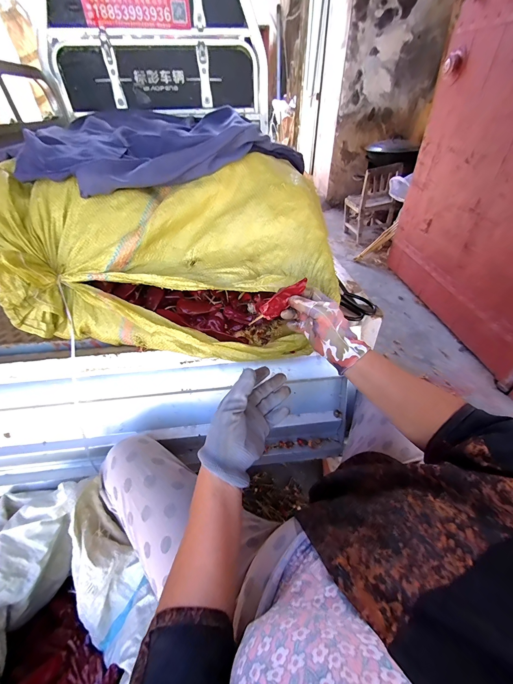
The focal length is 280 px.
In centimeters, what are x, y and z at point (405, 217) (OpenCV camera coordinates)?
(99.0, -82.7, 187.4)

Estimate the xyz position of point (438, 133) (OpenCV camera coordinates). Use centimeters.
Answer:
(94.8, -108.3, 146.1)

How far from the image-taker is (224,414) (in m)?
0.335

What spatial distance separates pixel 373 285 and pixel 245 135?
5.774ft

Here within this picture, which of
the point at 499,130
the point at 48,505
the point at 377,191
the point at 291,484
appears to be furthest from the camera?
the point at 377,191

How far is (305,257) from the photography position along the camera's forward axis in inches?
21.23

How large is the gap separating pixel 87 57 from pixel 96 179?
4.134 ft

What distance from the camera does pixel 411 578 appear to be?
207 millimetres

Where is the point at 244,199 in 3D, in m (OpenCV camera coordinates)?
(-0.024, -0.277, 0.547)

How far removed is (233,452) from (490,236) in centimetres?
152.6

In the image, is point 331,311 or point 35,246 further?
point 35,246

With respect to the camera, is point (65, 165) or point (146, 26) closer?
point (65, 165)

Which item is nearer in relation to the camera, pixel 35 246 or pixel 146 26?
pixel 35 246

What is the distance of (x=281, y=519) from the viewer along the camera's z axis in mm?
852

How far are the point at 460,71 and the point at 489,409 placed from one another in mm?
1508

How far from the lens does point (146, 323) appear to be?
0.456 m

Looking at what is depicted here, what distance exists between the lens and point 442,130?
143.5cm

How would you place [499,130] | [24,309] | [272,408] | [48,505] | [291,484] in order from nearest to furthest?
[272,408], [24,309], [48,505], [291,484], [499,130]

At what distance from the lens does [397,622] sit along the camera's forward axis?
0.651 feet

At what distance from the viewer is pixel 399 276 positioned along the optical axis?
2.044m

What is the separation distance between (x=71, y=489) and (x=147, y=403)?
0.193m

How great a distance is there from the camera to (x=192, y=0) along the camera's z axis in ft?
3.610

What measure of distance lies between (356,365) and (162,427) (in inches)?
17.43
